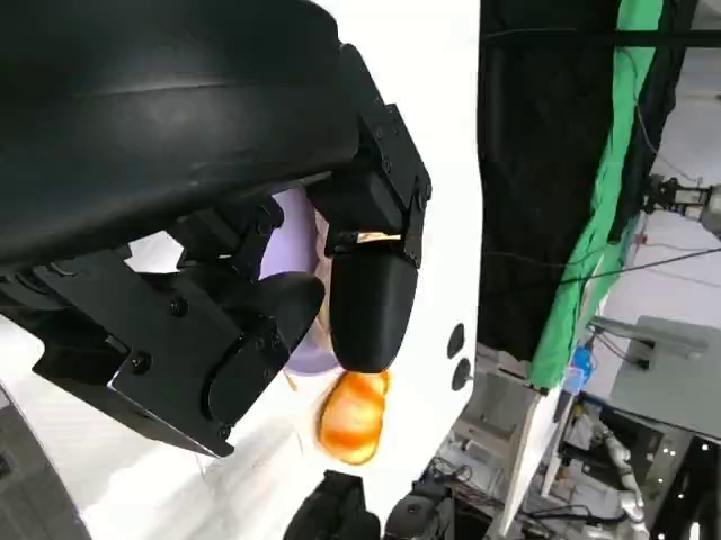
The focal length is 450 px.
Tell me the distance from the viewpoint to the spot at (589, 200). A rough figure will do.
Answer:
Around 84 cm.
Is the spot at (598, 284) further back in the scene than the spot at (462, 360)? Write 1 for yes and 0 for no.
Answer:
1
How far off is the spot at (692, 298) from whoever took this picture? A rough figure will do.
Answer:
About 173 cm from the camera.
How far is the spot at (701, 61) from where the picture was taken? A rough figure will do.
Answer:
The camera is 153 cm from the spot at (701, 61).
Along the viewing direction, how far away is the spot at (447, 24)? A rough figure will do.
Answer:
It's roughly 44 cm from the lens.
